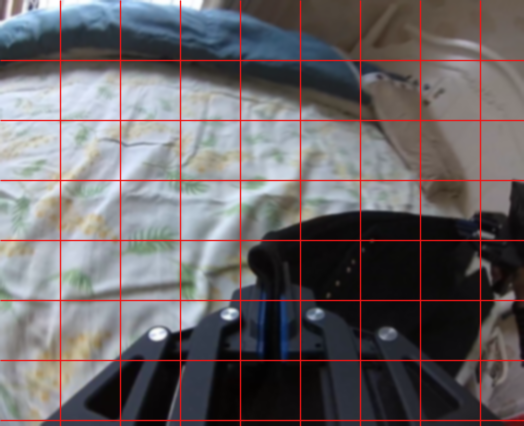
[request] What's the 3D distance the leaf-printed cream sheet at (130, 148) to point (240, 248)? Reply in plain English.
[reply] Roughly 190 mm in a straight line.
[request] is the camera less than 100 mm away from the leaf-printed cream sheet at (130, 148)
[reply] no
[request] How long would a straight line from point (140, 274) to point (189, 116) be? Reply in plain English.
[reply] That's roughly 264 mm.
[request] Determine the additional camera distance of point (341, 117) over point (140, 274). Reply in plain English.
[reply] By about 450 mm.
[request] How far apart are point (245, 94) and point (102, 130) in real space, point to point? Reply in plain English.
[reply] Approximately 314 mm.
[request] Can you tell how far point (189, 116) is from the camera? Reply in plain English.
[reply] That's 342 mm.
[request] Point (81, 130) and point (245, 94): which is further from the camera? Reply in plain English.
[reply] Point (245, 94) is the farther one.
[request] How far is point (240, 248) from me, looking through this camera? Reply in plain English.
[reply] Looks like 243 mm.
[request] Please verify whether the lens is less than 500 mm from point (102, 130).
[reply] yes
